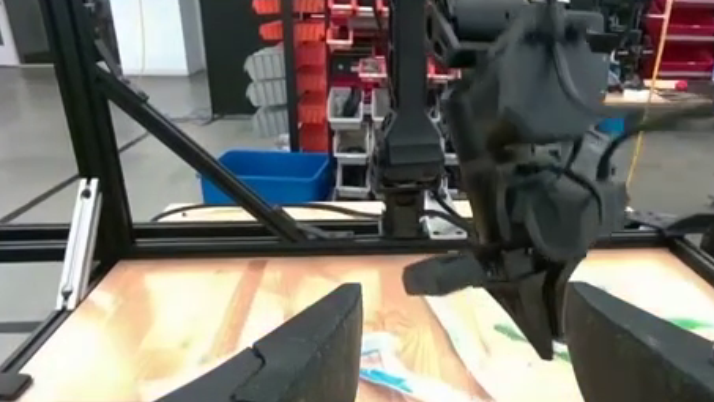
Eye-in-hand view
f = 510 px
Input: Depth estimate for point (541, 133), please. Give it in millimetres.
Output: I'd say 280 millimetres.
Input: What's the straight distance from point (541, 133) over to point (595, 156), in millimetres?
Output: About 50 millimetres, straight-line.
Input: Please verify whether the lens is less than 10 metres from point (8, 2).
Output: yes
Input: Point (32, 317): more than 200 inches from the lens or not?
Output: no
